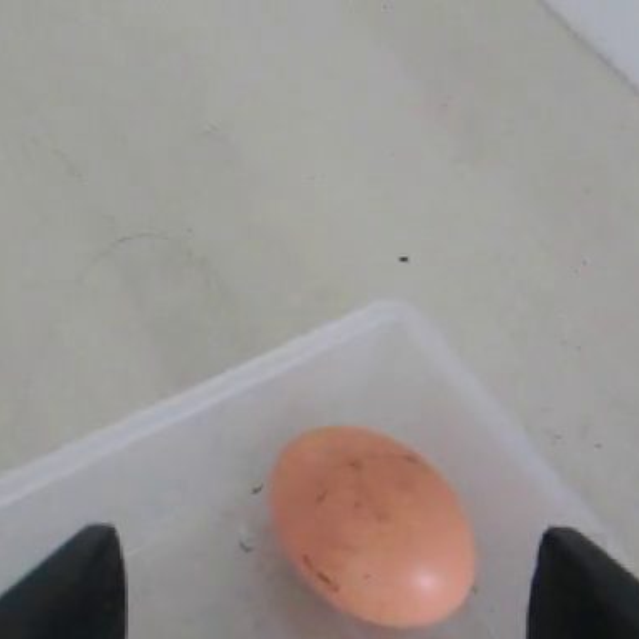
The camera sees the brown egg at a depth of 19cm.
The off-center distance of the brown egg from the gripper centerline is 1cm right.
